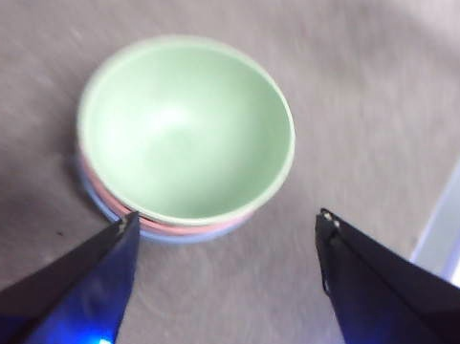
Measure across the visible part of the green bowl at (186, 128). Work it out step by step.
Physical span ≈ 14.9 cm
Edge pixels: (77, 139), (295, 139)
Span in pixels = 295 - 77 = 218 px
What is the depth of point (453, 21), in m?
0.650
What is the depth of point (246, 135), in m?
0.360
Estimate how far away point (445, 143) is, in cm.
51.6
